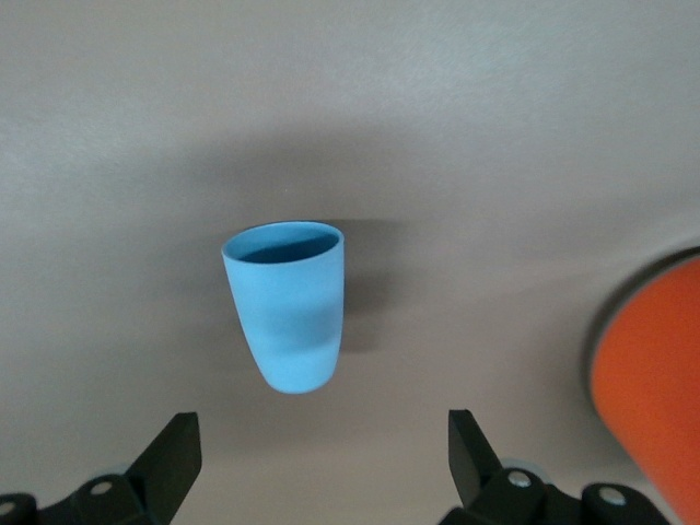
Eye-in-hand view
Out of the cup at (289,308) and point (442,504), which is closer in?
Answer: the cup at (289,308)
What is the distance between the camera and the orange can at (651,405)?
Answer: approximately 25.2 cm
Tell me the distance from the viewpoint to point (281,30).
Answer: approximately 26.4 cm
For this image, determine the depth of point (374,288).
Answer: approximately 31.9 cm
